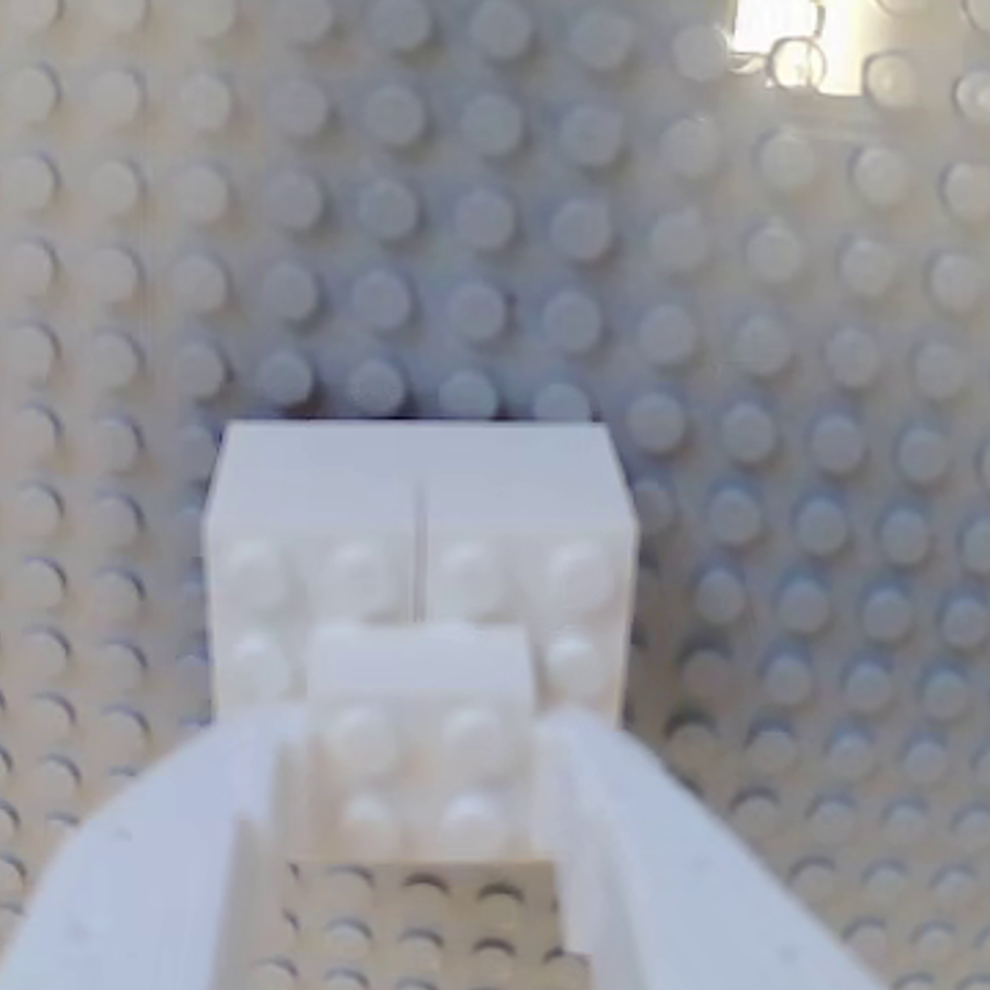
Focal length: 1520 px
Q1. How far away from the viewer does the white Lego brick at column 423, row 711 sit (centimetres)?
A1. 11.1 cm.

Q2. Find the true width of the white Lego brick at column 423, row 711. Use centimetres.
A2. 1.7 cm.

